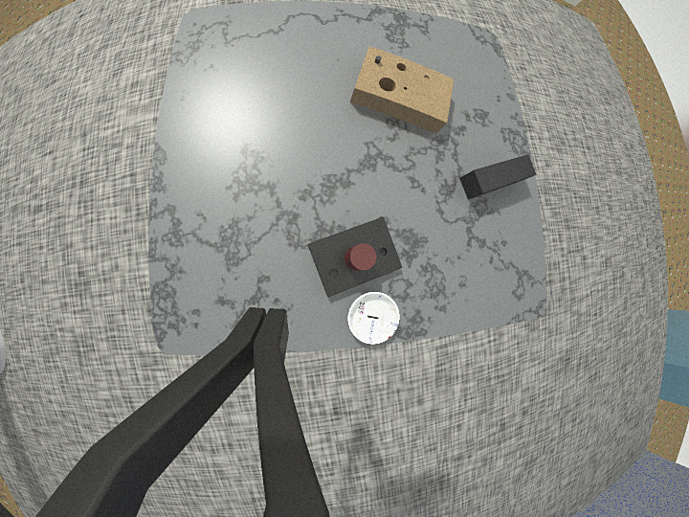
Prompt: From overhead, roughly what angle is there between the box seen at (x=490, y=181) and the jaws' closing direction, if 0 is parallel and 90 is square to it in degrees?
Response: 22°.

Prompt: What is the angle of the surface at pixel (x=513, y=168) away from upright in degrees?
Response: 90°.

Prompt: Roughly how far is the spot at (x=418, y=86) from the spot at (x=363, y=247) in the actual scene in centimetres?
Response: 19.5 cm.

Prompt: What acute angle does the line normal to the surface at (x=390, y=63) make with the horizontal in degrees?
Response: 90°.

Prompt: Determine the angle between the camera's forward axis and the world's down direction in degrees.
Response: 9°.

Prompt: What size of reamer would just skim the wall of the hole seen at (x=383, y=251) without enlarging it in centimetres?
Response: 0.8 cm.

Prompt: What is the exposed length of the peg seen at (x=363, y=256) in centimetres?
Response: 3.3 cm.

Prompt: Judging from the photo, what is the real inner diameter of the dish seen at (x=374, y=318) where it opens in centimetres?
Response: 4.9 cm.

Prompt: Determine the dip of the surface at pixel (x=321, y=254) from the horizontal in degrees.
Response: 0°.

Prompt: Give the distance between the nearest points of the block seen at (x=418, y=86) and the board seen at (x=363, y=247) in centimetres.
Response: 12.0 cm.

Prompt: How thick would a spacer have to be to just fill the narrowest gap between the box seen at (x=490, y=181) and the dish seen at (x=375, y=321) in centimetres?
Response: 14.6 cm.

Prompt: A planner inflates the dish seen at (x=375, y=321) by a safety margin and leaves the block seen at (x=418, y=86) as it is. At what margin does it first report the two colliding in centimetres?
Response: 19.4 cm.

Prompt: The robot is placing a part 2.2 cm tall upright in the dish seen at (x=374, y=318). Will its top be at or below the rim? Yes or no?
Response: No.

